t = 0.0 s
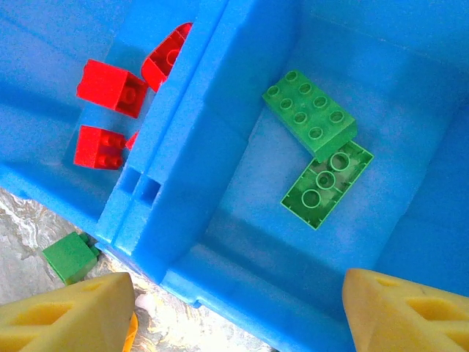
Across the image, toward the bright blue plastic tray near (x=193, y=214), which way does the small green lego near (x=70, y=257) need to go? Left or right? right
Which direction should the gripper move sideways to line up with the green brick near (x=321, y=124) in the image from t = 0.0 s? right
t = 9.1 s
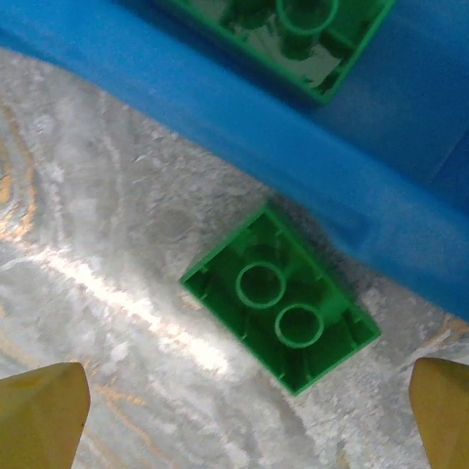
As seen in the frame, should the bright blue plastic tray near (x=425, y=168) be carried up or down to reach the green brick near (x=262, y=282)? down
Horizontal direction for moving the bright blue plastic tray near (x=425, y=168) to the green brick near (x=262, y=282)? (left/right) left
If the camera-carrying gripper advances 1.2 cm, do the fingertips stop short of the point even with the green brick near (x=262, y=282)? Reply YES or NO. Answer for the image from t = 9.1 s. YES.
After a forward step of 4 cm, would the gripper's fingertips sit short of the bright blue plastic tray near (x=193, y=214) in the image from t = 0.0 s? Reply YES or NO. YES.
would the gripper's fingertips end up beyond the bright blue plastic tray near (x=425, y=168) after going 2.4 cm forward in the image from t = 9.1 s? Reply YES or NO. NO.
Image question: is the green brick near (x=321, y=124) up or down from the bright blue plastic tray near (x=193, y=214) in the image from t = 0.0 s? up
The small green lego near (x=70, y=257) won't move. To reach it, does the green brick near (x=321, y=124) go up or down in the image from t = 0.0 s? down
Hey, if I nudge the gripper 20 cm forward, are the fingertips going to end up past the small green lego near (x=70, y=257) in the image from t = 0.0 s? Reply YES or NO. YES.
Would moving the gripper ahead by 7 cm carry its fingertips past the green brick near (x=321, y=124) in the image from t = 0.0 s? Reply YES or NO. NO.
